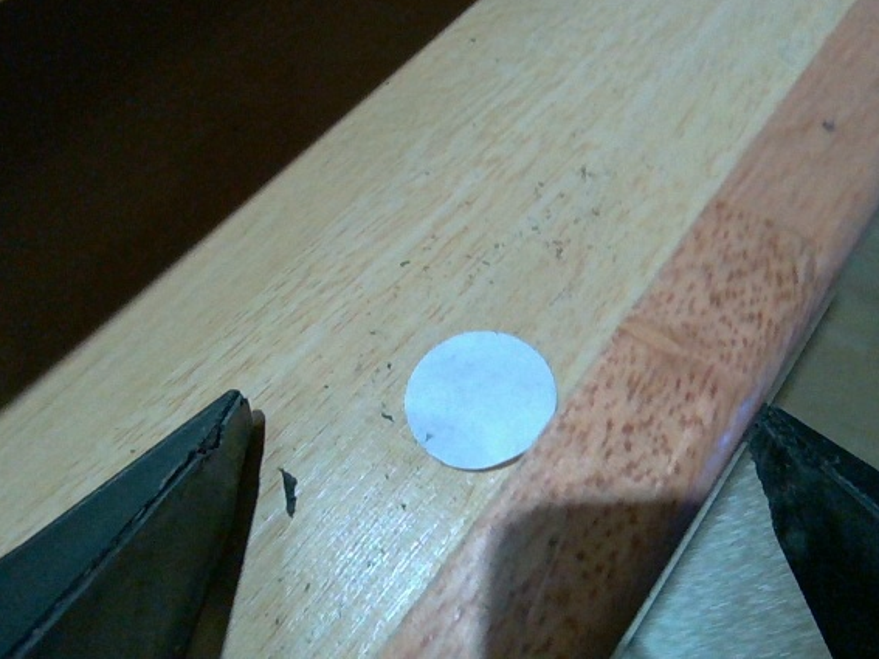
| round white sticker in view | Yes |
